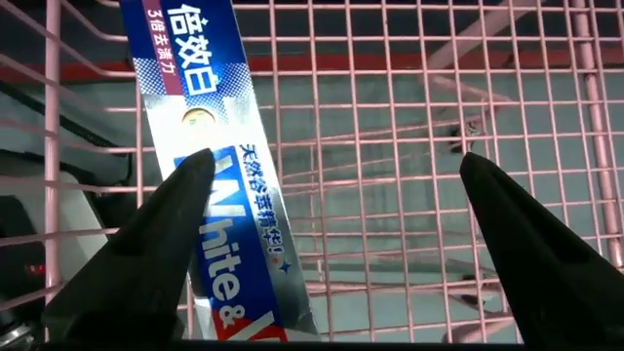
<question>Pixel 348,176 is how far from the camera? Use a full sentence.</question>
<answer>In camera coordinates, pixel 348,176 has a depth of 0.82 m.</answer>
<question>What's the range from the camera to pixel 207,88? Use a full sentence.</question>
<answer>The distance between the lens and pixel 207,88 is 0.14 m.</answer>
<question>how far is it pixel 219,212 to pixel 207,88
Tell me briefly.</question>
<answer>Straight-line distance, pixel 219,212 to pixel 207,88: 0.05 m.</answer>
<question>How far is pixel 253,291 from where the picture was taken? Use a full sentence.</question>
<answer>Measured from the camera, pixel 253,291 is 0.13 m away.</answer>
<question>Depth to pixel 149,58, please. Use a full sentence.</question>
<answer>Judging by eye, pixel 149,58 is 0.13 m from the camera.</answer>
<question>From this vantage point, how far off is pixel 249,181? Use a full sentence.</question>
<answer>Pixel 249,181 lies at roughly 0.14 m from the camera.</answer>
